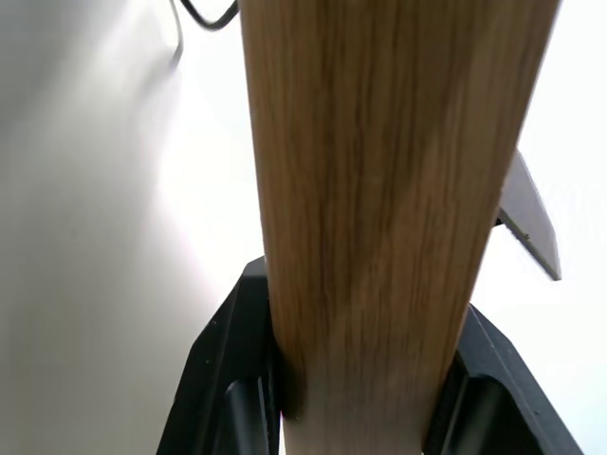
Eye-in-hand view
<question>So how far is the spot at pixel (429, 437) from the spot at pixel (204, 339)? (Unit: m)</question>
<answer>0.045m</answer>
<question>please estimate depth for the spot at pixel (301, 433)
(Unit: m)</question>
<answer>0.072m</answer>
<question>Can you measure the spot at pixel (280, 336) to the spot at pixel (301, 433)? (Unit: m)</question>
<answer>0.024m</answer>
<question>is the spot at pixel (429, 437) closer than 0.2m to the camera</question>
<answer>yes</answer>
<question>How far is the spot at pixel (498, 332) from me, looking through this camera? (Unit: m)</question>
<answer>0.069m</answer>
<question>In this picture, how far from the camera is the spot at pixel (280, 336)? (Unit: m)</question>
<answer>0.061m</answer>
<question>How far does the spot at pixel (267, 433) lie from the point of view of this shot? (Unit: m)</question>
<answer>0.063m</answer>
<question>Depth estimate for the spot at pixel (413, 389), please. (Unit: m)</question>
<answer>0.062m</answer>
